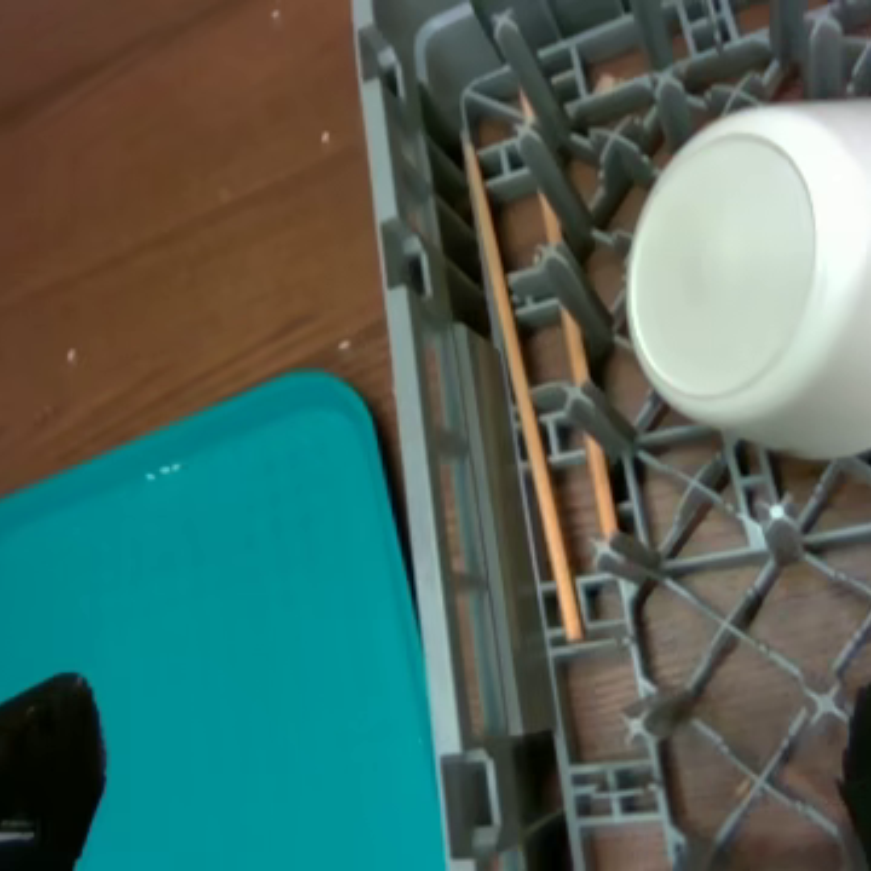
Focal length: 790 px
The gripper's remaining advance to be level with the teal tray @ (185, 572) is 11in.
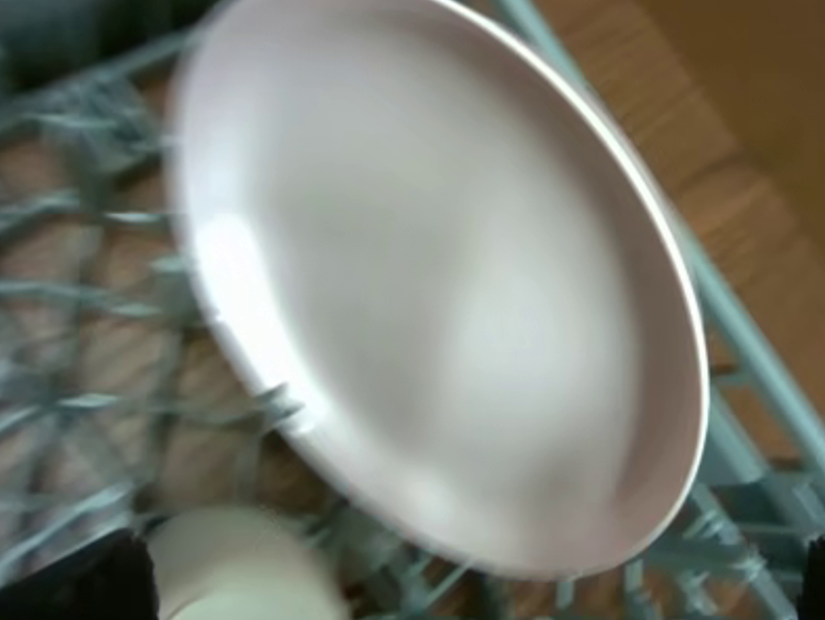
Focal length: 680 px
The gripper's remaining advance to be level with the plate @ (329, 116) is 5in.
